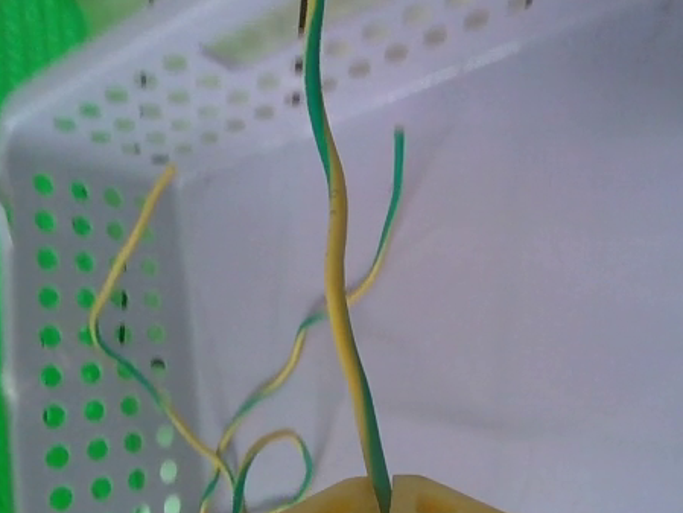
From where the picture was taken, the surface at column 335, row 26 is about 7.8 inches away.
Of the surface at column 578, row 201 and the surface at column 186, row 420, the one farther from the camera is the surface at column 186, row 420.
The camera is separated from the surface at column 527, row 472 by 7.6 inches.
